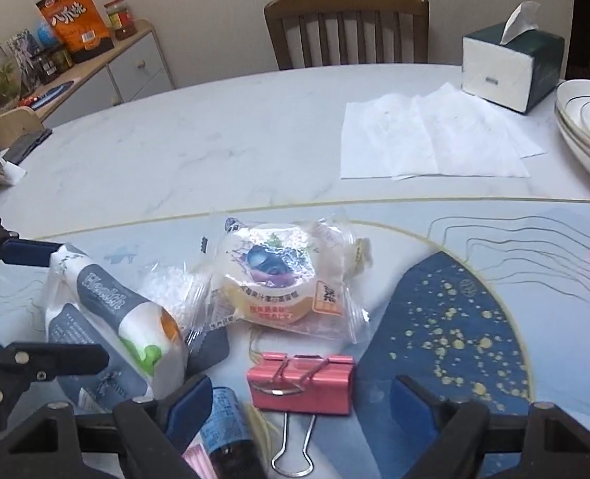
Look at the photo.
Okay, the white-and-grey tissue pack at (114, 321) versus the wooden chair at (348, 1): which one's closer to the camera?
The white-and-grey tissue pack

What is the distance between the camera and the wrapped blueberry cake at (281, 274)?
Roughly 20.7 cm

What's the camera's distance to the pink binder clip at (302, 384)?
Roughly 17.5 cm

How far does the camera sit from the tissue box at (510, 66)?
Roughly 33.7 cm

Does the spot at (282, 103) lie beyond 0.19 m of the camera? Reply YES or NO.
YES

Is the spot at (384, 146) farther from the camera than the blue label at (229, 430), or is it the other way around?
The spot at (384, 146)

